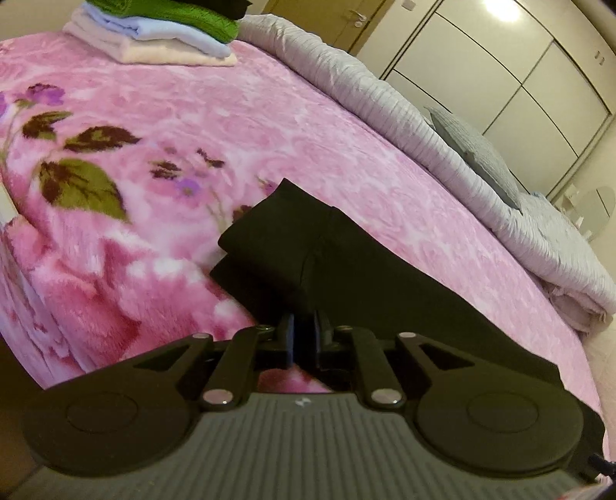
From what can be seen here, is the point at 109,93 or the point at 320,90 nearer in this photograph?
the point at 109,93

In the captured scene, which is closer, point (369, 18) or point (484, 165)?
point (484, 165)

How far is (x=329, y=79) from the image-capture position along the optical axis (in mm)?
724

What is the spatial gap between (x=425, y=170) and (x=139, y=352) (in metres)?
0.815

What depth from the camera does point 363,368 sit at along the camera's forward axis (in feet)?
0.232

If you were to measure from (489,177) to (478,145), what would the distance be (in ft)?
0.371

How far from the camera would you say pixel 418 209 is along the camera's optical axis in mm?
499

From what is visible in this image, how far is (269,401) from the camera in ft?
0.190

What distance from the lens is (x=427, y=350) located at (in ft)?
0.268

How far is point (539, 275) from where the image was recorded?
2.598 ft

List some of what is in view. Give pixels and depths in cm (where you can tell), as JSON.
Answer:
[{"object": "bunched grey quilt", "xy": [423, 127], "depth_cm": 72.6}, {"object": "black garment", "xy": [308, 262]}, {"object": "pink flowered blanket", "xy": [230, 127], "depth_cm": 30.7}]

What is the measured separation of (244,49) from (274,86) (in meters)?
0.268

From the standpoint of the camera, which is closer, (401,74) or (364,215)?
(364,215)

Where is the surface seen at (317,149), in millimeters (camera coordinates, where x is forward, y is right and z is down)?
(421, 16, -152)

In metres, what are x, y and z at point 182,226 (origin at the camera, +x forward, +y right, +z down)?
(0.171, -0.079, -0.014)

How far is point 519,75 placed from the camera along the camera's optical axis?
1.412 m

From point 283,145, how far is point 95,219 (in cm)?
26.8

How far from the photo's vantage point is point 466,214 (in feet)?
2.336
